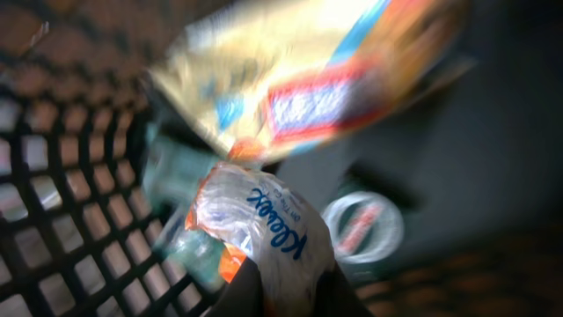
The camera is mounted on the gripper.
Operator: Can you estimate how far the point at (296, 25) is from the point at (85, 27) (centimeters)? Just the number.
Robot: 11.6
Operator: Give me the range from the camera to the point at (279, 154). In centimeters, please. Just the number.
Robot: 22.4
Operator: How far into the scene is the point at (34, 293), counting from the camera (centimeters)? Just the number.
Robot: 17.9
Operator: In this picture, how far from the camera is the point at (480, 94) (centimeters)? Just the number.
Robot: 21.4
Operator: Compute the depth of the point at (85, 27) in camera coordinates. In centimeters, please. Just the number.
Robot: 15.2
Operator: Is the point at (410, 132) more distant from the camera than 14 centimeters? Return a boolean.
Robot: true
